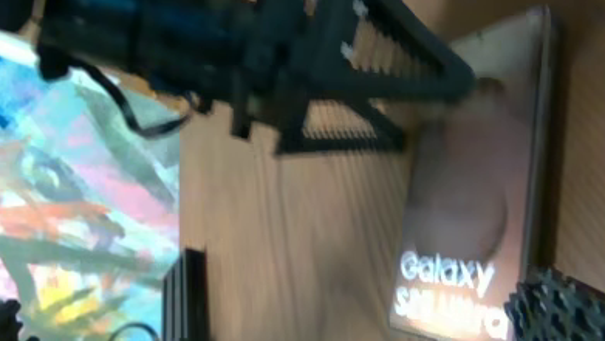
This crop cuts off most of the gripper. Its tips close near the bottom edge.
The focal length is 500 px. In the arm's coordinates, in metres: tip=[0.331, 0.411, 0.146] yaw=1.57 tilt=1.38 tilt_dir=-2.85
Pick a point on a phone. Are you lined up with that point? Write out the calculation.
Phone: at (478, 169)
Going straight down, the gripper lands: below the picture
Error right in the picture ≈ -0.009 m
Error up in the picture ≈ 0.114 m
Picture right, in the arm's axes = (cos(yaw), sin(yaw)) = (cos(1.57), sin(1.57)) = (0.001, 1.000)
Picture up, in the arm's axes = (-sin(yaw), cos(yaw)) = (-1.000, 0.001)
Move = error right × picture right + error up × picture up = -0.009 × (0.001, 1.000) + 0.114 × (-1.000, 0.001) = (-0.114, -0.009) m
Target = tip + move = (0.331, 0.411) + (-0.114, -0.009) = (0.217, 0.402) m
Distance to move = √((-0.114)² + (-0.009)²) = 0.114 m
Lined up (within 0.02 m)? 0.114 ≥ 0.02, so no
